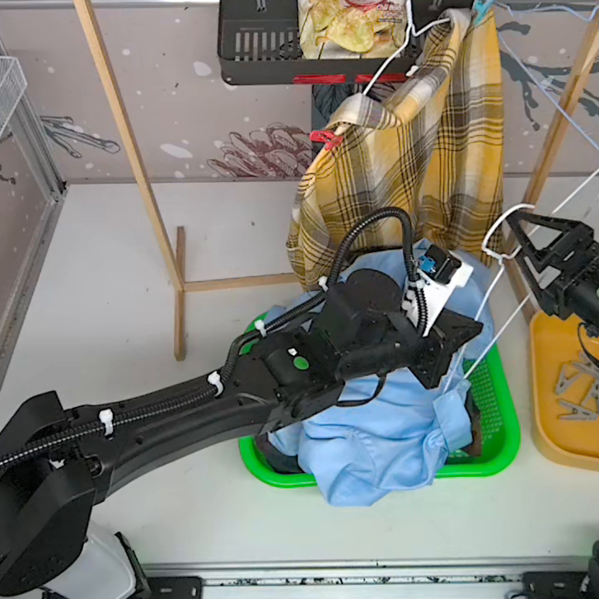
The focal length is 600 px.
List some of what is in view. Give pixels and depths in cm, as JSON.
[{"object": "red clothespin", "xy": [330, 142], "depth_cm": 69.3}, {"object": "teal clothespin", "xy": [484, 3], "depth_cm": 79.5}, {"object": "red Chuba chips bag", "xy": [345, 12], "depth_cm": 87.3}]
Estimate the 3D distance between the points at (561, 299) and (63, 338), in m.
0.78
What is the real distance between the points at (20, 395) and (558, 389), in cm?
84.6
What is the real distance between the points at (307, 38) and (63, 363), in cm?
65.3
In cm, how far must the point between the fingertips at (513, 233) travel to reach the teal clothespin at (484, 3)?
31.7
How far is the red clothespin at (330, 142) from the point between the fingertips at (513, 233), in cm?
24.1
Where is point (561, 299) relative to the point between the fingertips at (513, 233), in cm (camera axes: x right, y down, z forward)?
2.3, 6.9, -7.9
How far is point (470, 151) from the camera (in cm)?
96.4
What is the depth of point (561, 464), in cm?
84.3
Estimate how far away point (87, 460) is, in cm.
43.4
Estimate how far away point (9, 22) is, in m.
1.00
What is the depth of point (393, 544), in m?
0.82
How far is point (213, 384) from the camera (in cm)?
51.1
